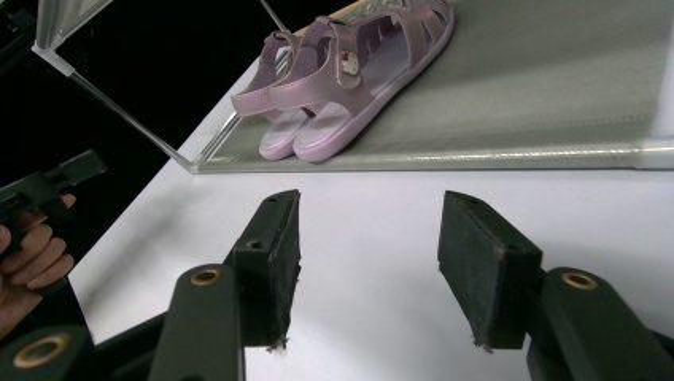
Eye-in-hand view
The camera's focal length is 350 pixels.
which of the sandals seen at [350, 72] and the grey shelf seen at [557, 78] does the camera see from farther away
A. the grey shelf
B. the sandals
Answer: B
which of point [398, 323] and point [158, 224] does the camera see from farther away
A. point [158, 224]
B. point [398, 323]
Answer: A
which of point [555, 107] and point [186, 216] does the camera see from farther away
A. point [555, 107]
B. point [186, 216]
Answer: B
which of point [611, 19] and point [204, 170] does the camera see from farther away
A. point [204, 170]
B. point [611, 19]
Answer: A
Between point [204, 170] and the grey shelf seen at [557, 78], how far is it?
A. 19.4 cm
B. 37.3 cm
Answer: B
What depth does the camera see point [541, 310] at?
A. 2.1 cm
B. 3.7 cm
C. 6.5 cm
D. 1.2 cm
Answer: C
